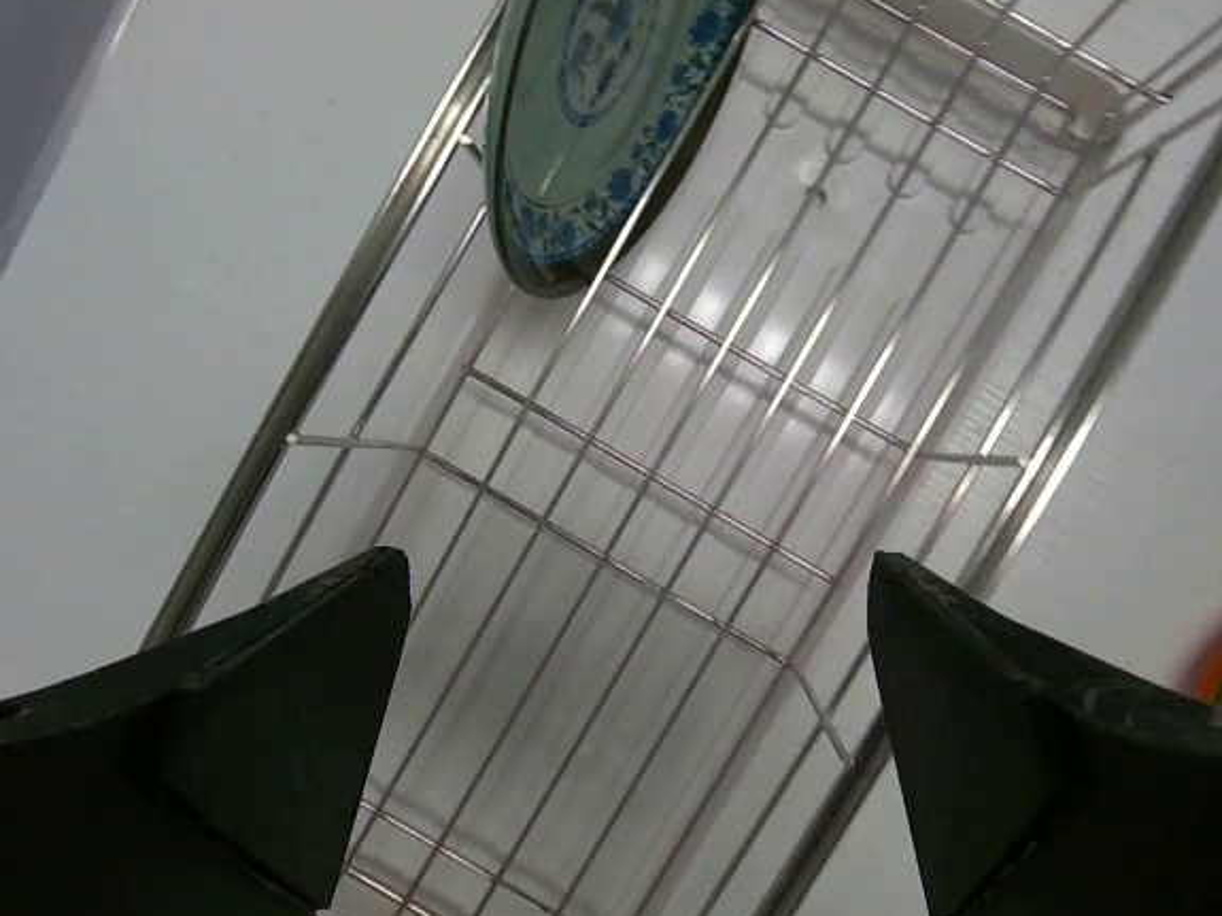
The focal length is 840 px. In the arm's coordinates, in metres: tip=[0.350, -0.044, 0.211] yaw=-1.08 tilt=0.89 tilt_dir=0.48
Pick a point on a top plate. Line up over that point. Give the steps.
Top plate: at (611, 43)
Going straight down, the gripper lands at: (644, 520)
Error right in the picture ≈ -0.010 m
Error up in the picture ≈ 0.143 m
Picture right, in the arm's axes = (cos(yaw), sin(yaw)) = (cos(-1.08), sin(-1.08)) = (0.471, -0.882)
Picture up, in the arm's axes = (-sin(yaw), cos(yaw)) = (0.882, 0.471)
Move = error right × picture right + error up × picture up = -0.010 × (0.471, -0.882) + 0.143 × (0.882, 0.471) = (0.121, 0.076) m
New position = tip + move = (0.350, -0.044) + (0.121, 0.076) = (0.471, 0.032) m
Length of the move = √(0.121² + 0.076²) = 0.143 m
Lined up to begin with (within 0.02 m)? 0.143 ≥ 0.02, so no
